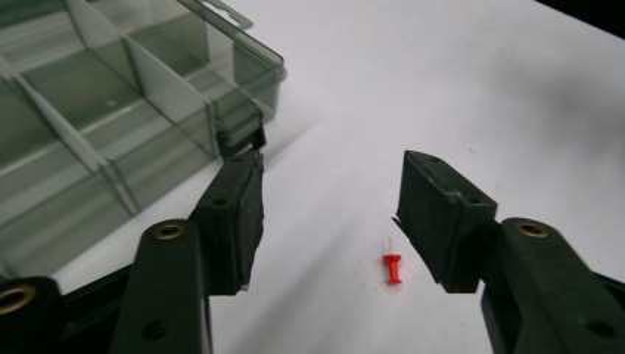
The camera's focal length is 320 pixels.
- Give the depth of the small red pushpin at (392, 269) relative to the camera.
A. 3.6 inches
B. 6.0 inches
- B. 6.0 inches
- what is distance of the point at (44, 257) to the camera
A. 4.7 inches
B. 2.2 inches
- A. 4.7 inches
- What is the distance between the camera and the point at (381, 288)?
A. 2.9 inches
B. 5.9 inches
C. 0.7 inches
D. 1.4 inches
- B. 5.9 inches
- Is it the case that the point at (53, 168) lies farther from the camera than the point at (569, 216)?
A. No
B. Yes
- A. No
